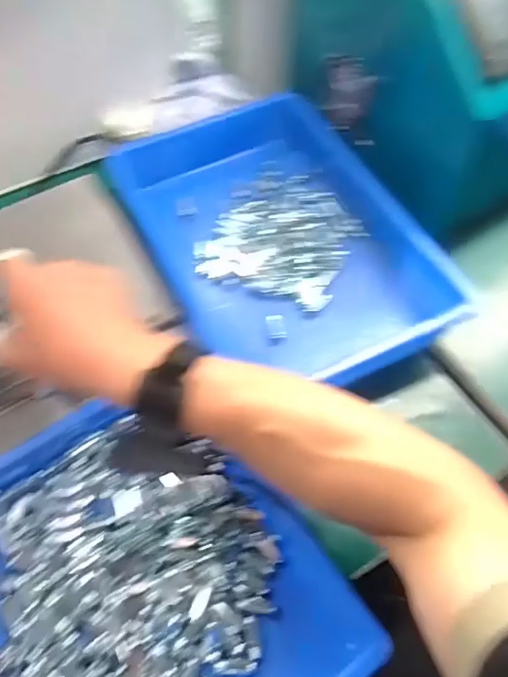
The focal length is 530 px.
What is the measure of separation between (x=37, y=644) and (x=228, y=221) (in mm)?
441

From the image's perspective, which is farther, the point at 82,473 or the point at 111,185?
the point at 111,185

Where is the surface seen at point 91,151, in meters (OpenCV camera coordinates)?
(-0.199, -0.229, 0.652)

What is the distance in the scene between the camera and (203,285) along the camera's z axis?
0.561m

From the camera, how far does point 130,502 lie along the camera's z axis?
1.497 ft

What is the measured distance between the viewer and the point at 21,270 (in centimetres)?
38.9

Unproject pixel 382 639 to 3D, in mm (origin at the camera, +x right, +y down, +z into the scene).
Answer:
(89, 210, 371)

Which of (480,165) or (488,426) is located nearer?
(488,426)

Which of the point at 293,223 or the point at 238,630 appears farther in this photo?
the point at 293,223

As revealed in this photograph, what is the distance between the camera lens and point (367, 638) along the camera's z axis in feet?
1.232

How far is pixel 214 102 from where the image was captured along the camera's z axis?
66.1 cm

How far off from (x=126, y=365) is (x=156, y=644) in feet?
0.682

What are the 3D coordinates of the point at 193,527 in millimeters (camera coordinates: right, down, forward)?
(-48, 151, 426)

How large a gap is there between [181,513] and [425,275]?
1.101ft

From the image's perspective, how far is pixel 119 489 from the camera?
1.496ft

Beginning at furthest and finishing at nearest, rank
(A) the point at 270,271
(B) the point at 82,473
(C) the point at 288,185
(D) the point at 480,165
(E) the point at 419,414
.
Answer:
(D) the point at 480,165 > (C) the point at 288,185 > (A) the point at 270,271 > (E) the point at 419,414 > (B) the point at 82,473

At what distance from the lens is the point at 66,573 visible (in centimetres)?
40.7

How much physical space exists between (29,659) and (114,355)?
0.763 ft

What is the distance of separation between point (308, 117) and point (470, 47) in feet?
0.702

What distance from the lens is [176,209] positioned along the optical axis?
0.621m

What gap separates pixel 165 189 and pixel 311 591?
453 millimetres

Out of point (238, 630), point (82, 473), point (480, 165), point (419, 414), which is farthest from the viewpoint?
point (480, 165)

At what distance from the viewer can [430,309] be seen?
0.529m
